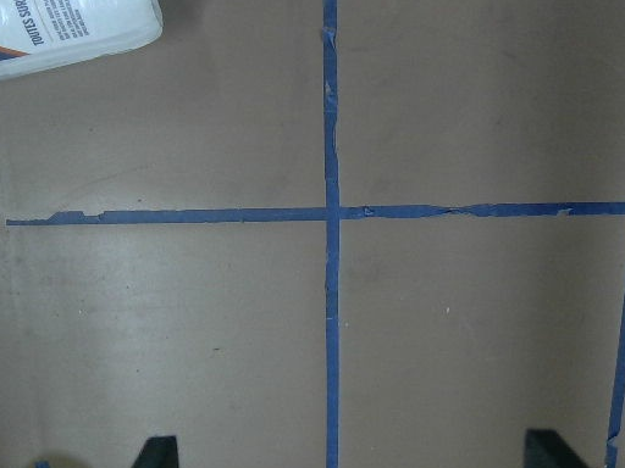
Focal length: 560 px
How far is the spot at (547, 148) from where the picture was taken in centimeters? 42.6
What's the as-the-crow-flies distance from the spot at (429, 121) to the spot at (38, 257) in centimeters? 31.7
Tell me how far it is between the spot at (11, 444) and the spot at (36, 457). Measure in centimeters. 2.3
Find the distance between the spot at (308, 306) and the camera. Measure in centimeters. 44.8
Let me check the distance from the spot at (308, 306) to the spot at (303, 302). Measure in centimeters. 0.5
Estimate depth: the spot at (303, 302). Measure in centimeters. 44.7
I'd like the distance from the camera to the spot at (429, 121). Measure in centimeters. 42.1
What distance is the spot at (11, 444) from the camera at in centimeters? 46.8
